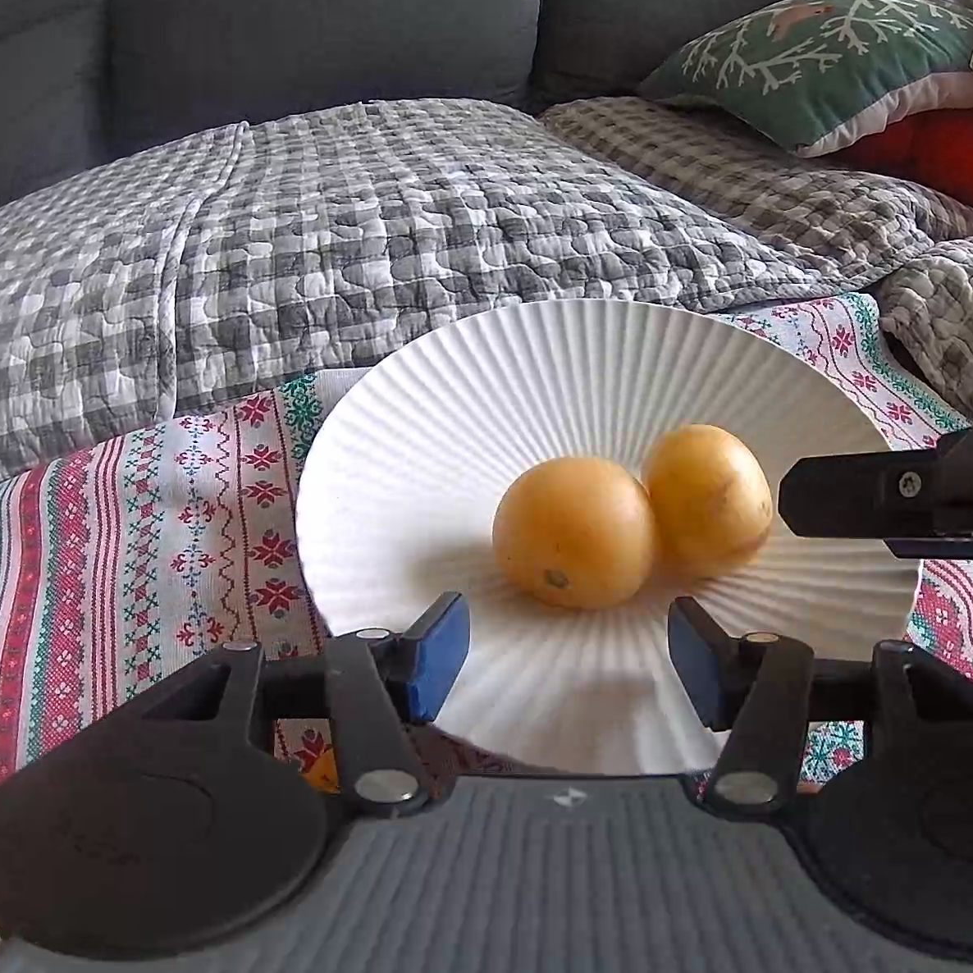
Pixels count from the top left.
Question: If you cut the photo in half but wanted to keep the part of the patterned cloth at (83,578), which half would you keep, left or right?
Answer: left

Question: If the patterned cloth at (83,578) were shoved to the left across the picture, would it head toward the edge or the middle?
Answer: the edge

